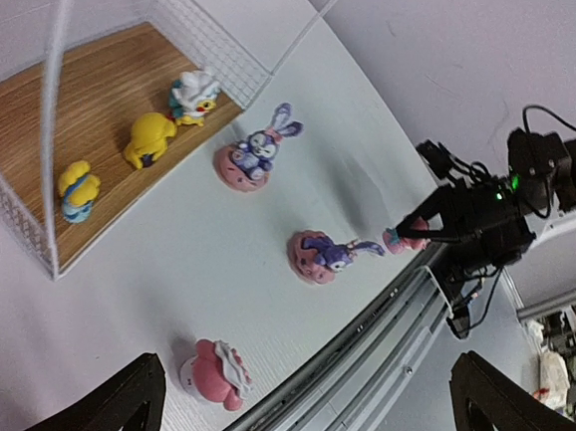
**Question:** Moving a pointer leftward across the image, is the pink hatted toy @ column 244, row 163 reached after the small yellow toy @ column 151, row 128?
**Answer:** no

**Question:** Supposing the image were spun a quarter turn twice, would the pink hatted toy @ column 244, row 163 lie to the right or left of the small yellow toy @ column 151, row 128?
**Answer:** left

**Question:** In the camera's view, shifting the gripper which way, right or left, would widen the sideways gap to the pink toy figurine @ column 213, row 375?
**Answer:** right

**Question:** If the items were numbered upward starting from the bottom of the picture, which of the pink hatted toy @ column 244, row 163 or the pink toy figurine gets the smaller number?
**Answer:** the pink toy figurine

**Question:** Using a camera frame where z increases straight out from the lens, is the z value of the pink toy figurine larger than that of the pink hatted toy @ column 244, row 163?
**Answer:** no

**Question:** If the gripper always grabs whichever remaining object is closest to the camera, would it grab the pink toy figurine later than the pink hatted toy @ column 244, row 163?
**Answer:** no

